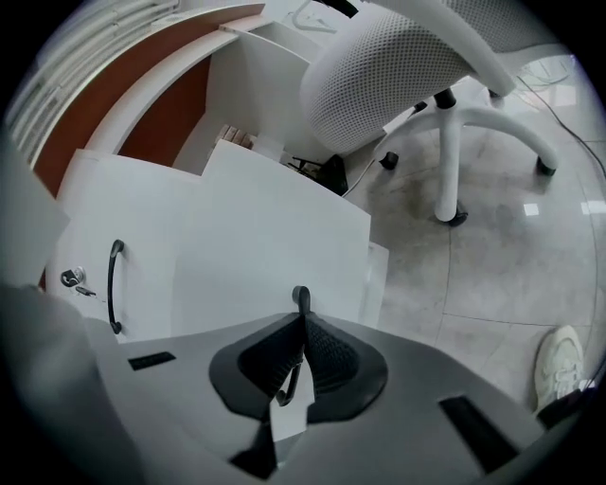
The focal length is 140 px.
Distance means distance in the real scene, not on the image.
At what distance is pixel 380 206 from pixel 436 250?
0.23 meters

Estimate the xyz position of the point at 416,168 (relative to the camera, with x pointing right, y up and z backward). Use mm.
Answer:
(353, 239, -358)

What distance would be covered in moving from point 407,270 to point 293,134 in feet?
2.35

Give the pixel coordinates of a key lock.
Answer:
[71,277]

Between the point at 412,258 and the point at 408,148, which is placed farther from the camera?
the point at 408,148

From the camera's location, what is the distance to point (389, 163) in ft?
1.36

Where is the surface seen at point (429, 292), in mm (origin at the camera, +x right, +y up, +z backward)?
(312, -123, -283)

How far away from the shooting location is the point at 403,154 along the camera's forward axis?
15.61 inches

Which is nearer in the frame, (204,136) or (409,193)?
(409,193)

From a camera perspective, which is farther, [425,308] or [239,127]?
[239,127]

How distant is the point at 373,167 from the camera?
507 mm

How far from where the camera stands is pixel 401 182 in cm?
39.8

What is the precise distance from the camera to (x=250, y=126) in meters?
0.55

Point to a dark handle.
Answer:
[110,286]

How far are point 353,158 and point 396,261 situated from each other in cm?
51.8

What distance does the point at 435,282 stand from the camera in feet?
0.91

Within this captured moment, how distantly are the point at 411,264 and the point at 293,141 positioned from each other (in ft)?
2.38

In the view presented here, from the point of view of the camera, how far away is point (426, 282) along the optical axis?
0.968 ft

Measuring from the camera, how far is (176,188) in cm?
13.2
